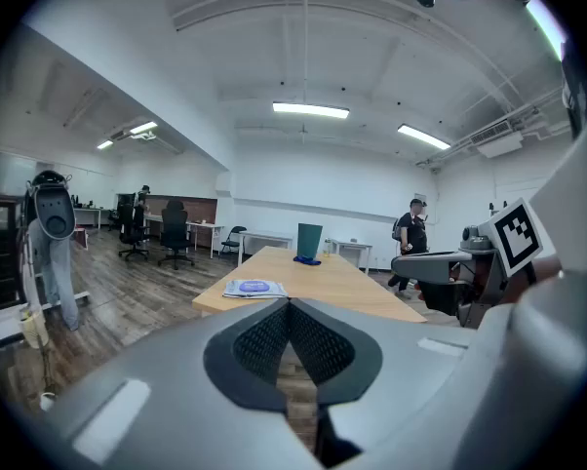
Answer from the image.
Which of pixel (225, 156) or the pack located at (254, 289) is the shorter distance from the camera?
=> pack located at (254, 289)
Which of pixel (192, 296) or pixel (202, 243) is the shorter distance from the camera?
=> pixel (192, 296)
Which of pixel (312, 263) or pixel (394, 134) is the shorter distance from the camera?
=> pixel (312, 263)
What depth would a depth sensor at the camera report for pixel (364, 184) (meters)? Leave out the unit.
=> 3.33
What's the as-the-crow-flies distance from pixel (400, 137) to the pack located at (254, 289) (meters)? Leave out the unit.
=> 4.16
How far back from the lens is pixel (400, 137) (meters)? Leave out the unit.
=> 2.58
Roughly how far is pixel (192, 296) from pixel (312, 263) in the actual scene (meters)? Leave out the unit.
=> 1.54
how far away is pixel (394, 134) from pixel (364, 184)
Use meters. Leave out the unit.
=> 1.42
